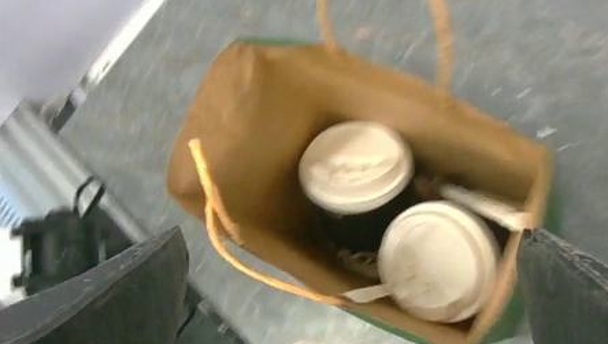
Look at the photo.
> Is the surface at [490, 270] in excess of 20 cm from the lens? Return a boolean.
True
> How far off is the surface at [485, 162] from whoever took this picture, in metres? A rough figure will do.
About 0.41 m.
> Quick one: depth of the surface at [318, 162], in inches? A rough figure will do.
About 19 in.
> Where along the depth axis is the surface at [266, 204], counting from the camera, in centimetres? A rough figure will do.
About 48 cm.
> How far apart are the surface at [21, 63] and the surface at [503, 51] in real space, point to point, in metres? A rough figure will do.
About 0.61 m.
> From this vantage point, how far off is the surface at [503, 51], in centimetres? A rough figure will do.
About 59 cm.
